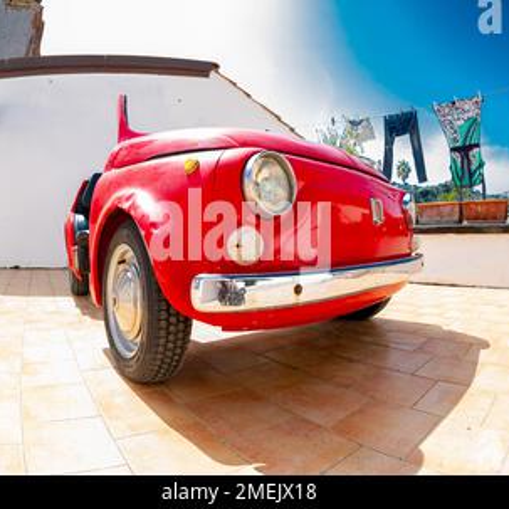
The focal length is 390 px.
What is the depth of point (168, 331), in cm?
185.6
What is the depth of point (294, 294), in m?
1.71
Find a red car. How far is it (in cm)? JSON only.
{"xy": [230, 241], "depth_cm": 169.4}
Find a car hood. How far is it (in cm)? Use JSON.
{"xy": [227, 140], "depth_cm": 180.2}
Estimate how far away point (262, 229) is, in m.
1.73
